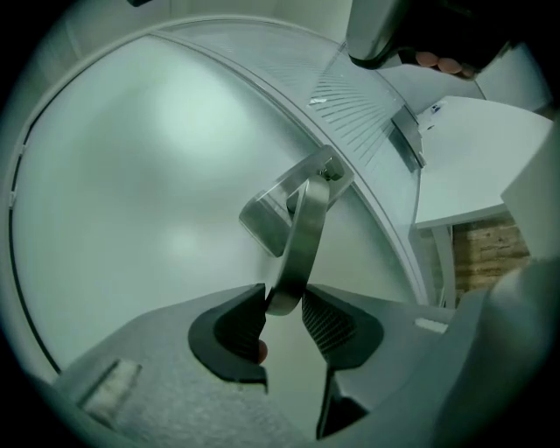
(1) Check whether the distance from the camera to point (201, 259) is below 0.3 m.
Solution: Yes
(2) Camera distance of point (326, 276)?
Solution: Maybe 0.185 m.
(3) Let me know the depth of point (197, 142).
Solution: Somewhere near 0.153 m.
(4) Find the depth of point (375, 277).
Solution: Looks like 0.222 m.
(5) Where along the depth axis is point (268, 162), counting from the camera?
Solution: Roughly 0.185 m.
